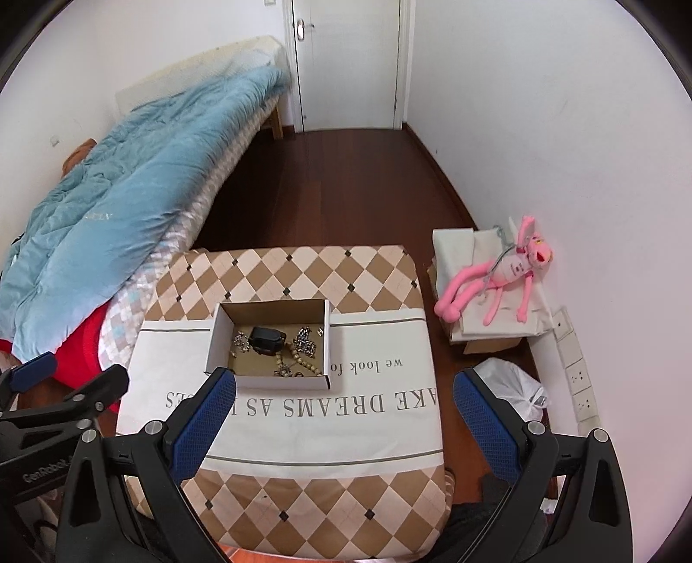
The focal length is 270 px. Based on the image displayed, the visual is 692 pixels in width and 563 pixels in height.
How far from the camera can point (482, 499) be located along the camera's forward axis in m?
0.567

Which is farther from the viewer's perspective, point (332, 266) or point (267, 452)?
point (332, 266)

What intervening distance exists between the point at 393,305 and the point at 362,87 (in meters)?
2.055

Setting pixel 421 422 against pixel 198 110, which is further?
pixel 198 110

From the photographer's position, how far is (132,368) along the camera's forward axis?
39.5 cm

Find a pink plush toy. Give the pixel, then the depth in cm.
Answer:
(506,269), 72.9 cm

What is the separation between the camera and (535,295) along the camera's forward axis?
69.9cm

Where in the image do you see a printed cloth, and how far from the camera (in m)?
(389, 416), 0.361 m

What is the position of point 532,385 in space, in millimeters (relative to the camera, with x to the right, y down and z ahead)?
(556, 268, 607)

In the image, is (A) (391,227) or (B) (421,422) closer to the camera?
(B) (421,422)

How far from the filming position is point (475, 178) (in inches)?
41.83

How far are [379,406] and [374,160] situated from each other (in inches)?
65.43

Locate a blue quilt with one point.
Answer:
[121,186]

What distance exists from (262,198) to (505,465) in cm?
156.3

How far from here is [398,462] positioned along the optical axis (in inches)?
12.60

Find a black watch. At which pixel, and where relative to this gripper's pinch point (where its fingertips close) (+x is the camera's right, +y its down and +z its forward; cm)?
(266,336), offset (-11.5, 2.6, 25.1)

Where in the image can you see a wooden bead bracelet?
[299,362]

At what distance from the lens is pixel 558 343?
615 millimetres

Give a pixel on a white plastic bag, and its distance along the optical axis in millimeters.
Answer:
(515, 386), 634 millimeters

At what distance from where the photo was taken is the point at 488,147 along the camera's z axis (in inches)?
34.55

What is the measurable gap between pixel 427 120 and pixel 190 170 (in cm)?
158.1

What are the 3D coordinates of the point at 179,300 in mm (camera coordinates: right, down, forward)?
(-343, 14, 485)

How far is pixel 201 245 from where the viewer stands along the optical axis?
120.4 cm
